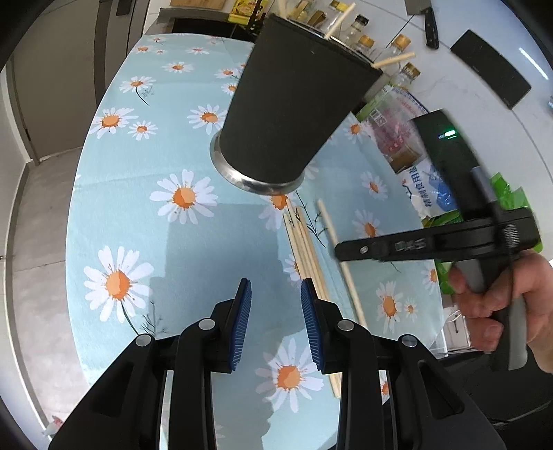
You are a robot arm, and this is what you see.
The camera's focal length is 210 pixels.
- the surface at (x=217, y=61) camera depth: 0.333 m
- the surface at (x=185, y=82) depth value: 0.260 m
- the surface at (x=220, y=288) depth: 0.163 m
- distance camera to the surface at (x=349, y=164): 0.324 m
